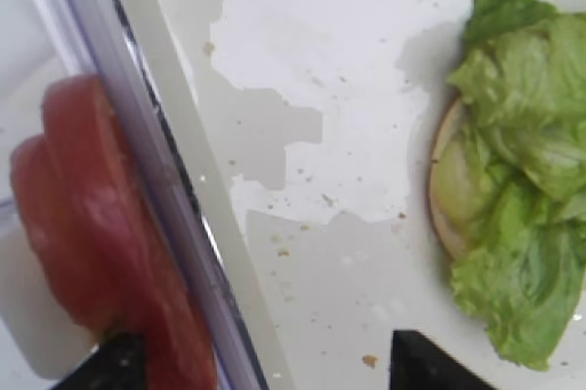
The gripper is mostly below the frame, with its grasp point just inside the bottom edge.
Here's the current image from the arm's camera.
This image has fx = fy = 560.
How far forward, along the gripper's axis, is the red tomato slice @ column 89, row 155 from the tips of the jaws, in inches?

0.7 in.

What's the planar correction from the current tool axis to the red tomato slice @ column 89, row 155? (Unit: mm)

Aligning the claw with the red tomato slice @ column 89, row 155 in the gripper's frame takes 39 mm to the left and 43 mm up.

